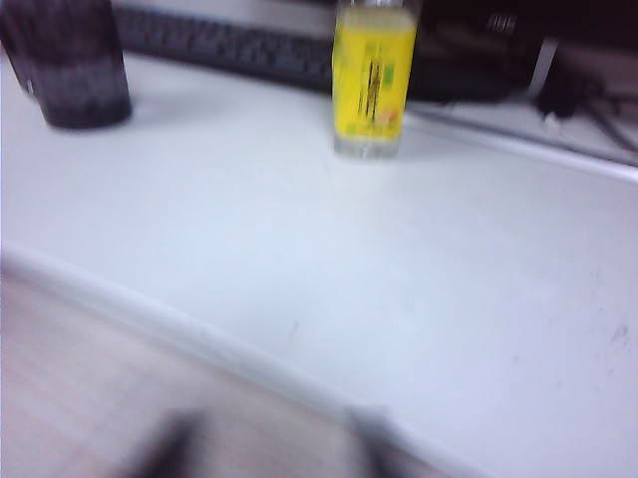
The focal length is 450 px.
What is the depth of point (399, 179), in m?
0.358
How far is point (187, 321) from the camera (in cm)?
23.5
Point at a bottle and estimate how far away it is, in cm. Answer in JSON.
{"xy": [375, 32], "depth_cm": 31.1}
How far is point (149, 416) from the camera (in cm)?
20.0
